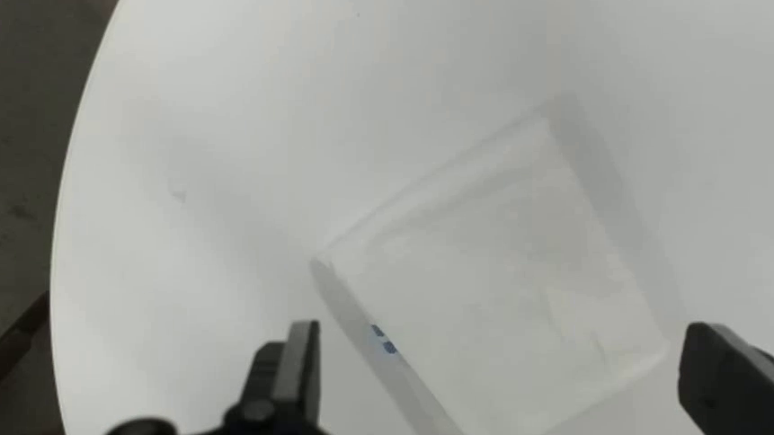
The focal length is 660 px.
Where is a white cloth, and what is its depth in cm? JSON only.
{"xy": [487, 279], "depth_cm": 36.9}
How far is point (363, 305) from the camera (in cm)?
38.2
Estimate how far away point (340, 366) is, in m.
0.42
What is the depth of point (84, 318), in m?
0.41
